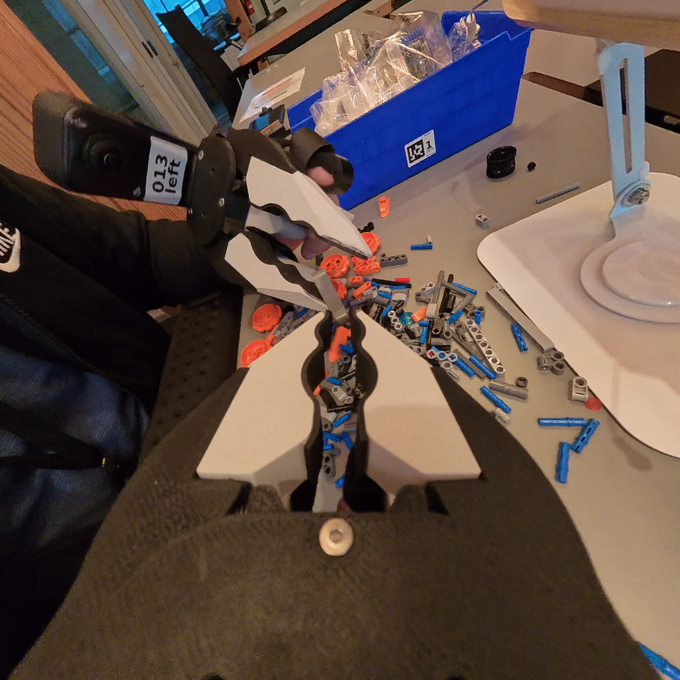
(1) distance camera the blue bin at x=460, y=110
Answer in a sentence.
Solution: Its depth is about 356 millimetres.
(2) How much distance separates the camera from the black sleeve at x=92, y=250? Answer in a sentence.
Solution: It's roughly 333 millimetres from the lens.
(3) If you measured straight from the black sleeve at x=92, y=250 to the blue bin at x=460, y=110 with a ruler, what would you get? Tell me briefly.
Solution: 476 millimetres
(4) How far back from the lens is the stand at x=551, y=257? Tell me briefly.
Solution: 249 millimetres, roughly.
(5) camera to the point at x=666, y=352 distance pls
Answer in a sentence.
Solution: I'd say 181 millimetres.
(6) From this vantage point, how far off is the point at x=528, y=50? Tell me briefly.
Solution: Estimated at 486 millimetres.
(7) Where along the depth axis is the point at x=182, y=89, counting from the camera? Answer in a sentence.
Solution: The camera is 4071 millimetres from the point at x=182, y=89.
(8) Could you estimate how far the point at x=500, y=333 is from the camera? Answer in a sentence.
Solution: That's 233 millimetres.
